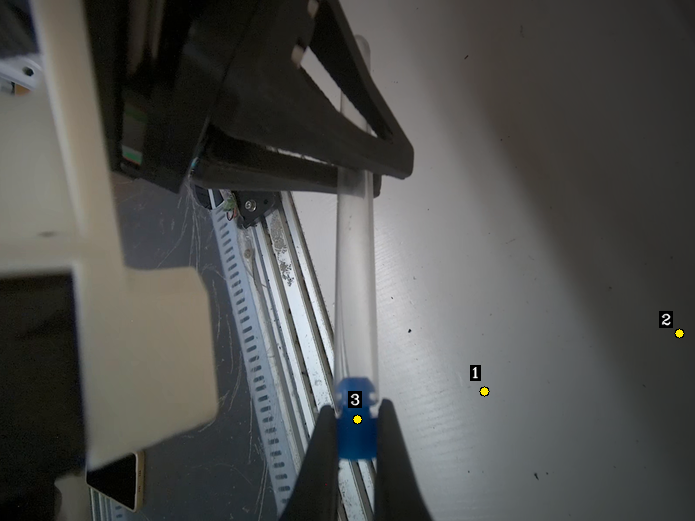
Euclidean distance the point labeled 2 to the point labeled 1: 12.1 cm.
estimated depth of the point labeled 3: 8.9 cm.
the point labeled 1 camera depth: 22.9 cm.
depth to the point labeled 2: 17.8 cm.
